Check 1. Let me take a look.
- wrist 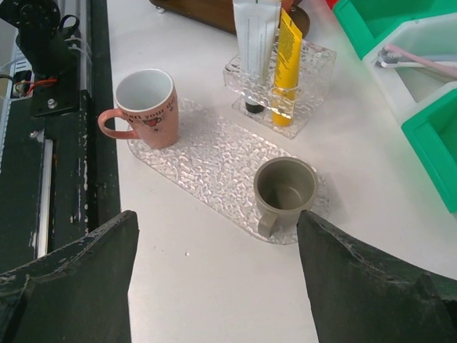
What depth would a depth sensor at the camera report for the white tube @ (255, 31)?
36.2 centimeters
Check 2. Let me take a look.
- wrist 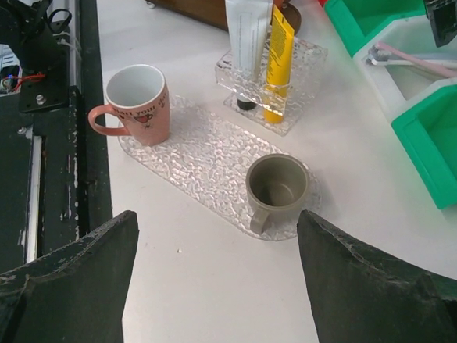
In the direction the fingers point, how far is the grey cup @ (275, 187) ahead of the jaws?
15.7 centimeters
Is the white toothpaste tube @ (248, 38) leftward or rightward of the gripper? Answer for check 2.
Right
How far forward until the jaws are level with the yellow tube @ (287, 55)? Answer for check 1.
24.2 centimeters
